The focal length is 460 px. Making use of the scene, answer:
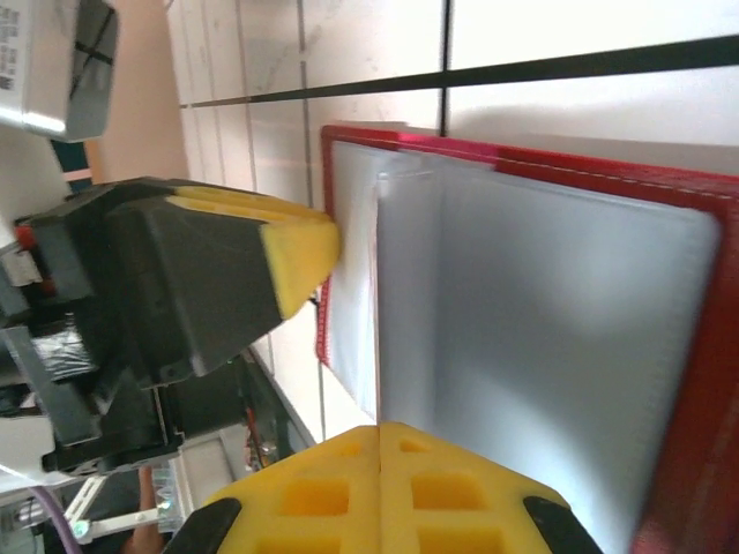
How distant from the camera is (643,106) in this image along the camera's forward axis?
7.5 centimetres

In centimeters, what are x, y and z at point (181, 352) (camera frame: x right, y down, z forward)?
(-6.4, 2.4, 15.5)

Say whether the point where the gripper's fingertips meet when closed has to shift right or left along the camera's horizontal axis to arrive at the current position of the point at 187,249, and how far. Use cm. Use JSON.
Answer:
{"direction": "left", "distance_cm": 5.8}

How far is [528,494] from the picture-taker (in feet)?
0.206

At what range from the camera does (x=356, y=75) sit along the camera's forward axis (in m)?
0.157

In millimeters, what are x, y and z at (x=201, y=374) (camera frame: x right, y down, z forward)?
(-57, 32, 156)

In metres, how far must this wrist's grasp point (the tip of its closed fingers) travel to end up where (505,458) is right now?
0.041

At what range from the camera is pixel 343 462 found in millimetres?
74

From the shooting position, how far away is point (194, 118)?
464 millimetres

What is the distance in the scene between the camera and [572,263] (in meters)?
0.086

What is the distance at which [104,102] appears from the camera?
0.161 m

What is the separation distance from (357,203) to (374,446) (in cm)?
9.8

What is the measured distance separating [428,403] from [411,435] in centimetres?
6.0

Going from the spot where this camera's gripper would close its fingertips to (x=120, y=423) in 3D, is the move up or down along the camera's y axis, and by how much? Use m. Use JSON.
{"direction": "down", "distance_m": 0.071}

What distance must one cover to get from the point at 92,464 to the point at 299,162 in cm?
27.3

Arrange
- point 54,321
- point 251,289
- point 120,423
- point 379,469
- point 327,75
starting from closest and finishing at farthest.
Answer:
point 379,469 → point 54,321 → point 251,289 → point 327,75 → point 120,423

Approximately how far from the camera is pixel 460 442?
13.2 centimetres

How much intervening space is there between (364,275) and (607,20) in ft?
0.334

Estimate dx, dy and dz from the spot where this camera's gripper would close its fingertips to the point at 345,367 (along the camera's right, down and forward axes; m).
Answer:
(-0.011, 0.000, 0.090)

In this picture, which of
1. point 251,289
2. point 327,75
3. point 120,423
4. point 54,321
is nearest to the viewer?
point 54,321

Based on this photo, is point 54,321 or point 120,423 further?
point 120,423

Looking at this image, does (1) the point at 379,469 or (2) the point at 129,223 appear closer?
(1) the point at 379,469

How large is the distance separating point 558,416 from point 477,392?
0.086 ft

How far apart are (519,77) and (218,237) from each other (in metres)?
0.096

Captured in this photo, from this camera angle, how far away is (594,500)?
0.303 feet

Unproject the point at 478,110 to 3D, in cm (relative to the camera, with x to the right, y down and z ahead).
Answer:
(2.6, -4.1, 10.8)

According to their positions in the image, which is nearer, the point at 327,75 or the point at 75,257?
the point at 75,257
